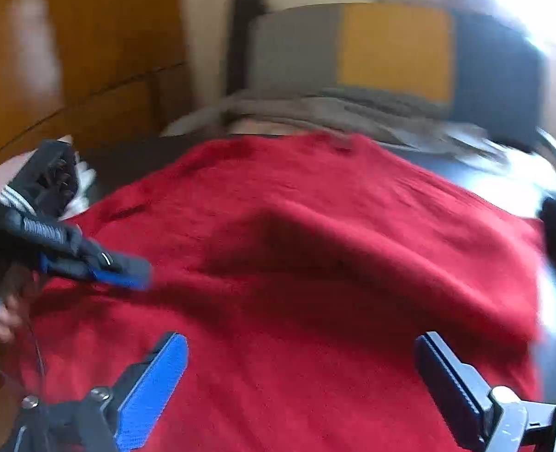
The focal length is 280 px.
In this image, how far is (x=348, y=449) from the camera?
0.117 m

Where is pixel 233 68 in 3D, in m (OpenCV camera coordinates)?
(-0.201, -0.689, 1.097)

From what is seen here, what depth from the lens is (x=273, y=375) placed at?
0.162 m

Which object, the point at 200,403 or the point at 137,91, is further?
the point at 137,91

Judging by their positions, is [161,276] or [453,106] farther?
[453,106]

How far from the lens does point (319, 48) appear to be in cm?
87.8

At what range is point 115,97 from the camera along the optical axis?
1.003 metres

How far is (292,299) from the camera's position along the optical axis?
0.672ft

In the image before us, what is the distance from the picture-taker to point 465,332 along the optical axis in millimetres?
157

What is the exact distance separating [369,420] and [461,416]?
0.089 metres

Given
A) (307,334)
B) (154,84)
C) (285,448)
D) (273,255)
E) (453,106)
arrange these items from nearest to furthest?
1. (285,448)
2. (307,334)
3. (273,255)
4. (453,106)
5. (154,84)

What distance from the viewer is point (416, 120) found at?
75.8 cm

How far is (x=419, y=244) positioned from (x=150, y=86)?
137.0 cm

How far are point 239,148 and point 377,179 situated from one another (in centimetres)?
21.7

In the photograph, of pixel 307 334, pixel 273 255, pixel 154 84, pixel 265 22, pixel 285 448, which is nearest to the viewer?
pixel 285 448

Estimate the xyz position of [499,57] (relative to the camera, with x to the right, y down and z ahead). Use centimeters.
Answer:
(73.0, -60.0, 61.7)

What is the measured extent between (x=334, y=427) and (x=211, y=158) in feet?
1.280

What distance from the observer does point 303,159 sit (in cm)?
39.5

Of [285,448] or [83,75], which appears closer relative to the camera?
[285,448]

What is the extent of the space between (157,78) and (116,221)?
1.163 meters

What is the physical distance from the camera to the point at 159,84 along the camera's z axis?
47.20 inches

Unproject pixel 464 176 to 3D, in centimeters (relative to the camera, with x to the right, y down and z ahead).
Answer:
(29.1, -8.5, 37.7)

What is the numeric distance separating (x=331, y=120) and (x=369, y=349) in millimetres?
717
